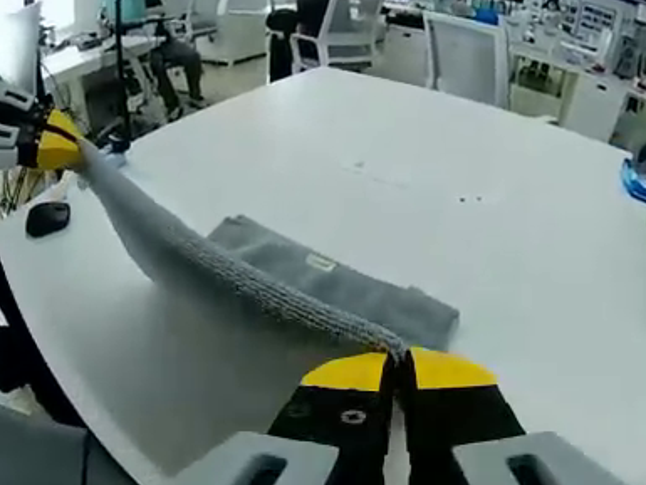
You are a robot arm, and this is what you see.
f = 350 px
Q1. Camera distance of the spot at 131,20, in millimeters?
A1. 1451 mm

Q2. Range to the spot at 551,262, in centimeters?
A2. 43.8 cm

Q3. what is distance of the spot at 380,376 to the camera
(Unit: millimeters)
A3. 95 mm

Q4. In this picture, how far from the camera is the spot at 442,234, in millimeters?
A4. 493 mm

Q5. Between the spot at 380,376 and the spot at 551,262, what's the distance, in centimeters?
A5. 46.3 cm

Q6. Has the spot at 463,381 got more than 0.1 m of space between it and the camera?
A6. no

